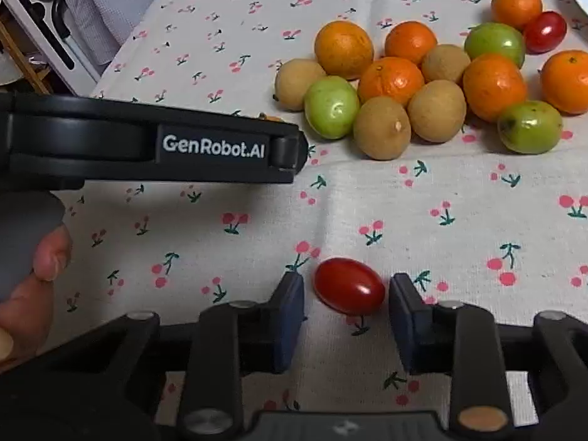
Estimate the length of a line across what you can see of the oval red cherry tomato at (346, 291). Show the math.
Actual size: about 1.9 cm
Edges: (337, 311), (360, 262)
Size in pixels = sqrt((360 - 337)^2 + (311 - 262)^2) = 54 px
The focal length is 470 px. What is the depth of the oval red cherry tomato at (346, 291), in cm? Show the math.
Distance = focal length * actual size / size in pixels = 470 * 1.9 / 54 = 16.5 cm
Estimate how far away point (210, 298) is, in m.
0.190
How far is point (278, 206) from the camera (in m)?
0.211
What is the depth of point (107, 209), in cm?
24.1
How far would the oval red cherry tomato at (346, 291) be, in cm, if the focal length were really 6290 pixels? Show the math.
Distance = focal length * actual size / size in pixels = 6290 * 1.9 / 54 = 221.3 cm
